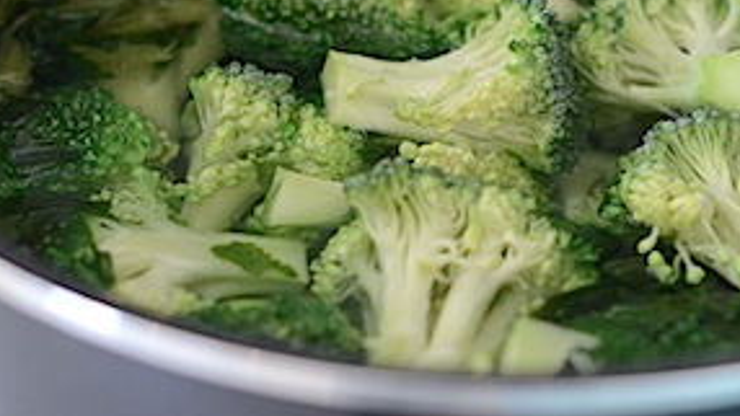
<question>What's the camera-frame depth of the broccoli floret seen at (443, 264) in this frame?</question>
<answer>42.3 cm.</answer>
